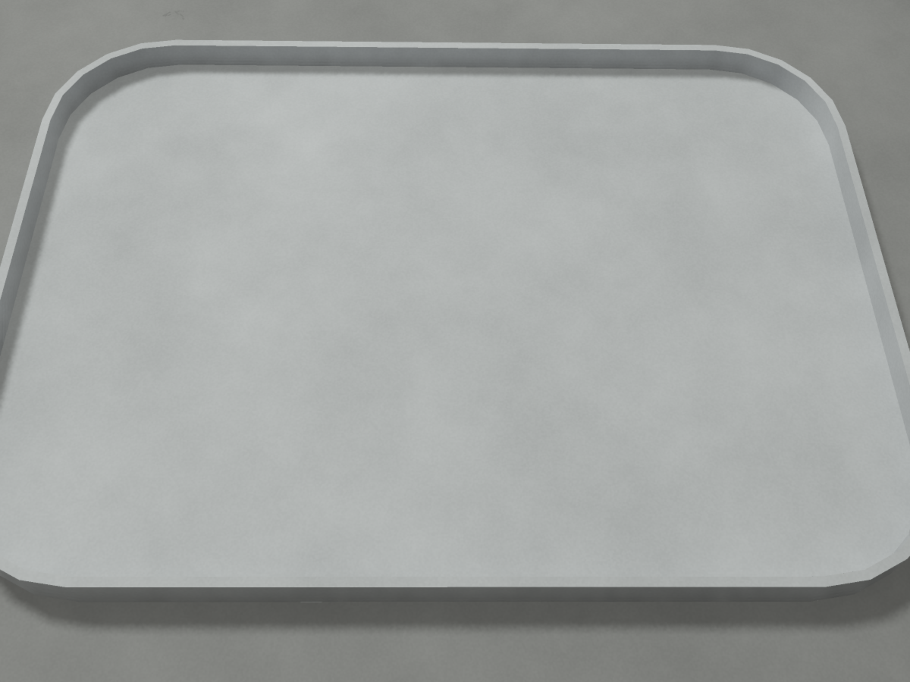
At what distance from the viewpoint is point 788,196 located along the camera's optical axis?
363mm

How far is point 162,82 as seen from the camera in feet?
1.271

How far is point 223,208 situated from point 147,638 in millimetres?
149

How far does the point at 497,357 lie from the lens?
325mm

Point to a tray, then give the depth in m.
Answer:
(447, 330), 0.330 m

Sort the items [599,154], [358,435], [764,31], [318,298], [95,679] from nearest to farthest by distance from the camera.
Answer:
[95,679] → [358,435] → [318,298] → [599,154] → [764,31]

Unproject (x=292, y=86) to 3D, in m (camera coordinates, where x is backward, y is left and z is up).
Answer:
(-0.388, 0.062, 0.097)

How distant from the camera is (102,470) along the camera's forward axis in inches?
11.89

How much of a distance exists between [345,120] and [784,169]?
162mm

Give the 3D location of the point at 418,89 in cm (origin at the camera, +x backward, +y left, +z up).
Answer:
(-38.8, 1.4, 9.6)

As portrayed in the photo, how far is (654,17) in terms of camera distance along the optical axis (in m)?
0.416

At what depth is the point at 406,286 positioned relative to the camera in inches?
13.36

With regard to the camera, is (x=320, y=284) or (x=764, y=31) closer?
(x=320, y=284)

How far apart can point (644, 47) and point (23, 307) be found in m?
0.242

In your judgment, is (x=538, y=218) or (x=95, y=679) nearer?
(x=95, y=679)

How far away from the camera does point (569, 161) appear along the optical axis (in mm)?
370

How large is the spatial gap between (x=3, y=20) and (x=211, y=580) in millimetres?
262

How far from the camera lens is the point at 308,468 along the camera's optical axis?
30.4cm
